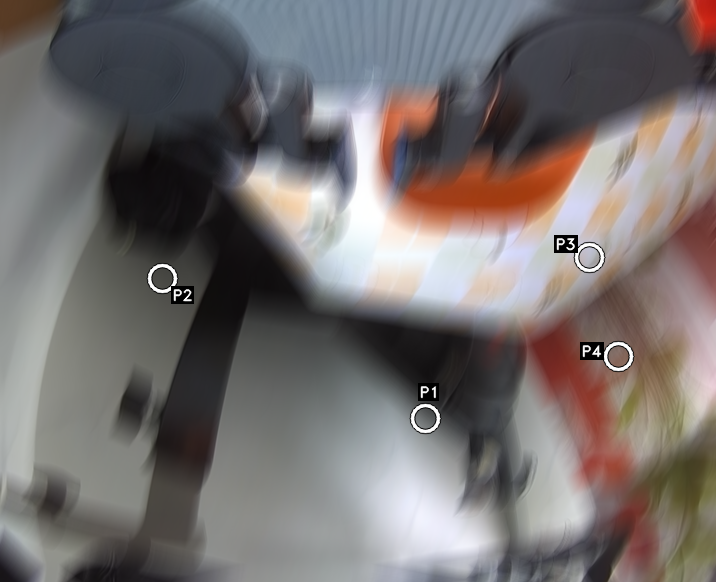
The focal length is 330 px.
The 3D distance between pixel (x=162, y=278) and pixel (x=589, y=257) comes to 80.1 cm.
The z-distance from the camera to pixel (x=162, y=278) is 64.8 cm.
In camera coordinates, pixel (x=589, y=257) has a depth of 35.4 cm.
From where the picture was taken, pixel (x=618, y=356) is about 49.3 cm away.
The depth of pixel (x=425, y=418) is 88.3 cm.
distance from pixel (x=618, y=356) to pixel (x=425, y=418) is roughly 56.6 cm
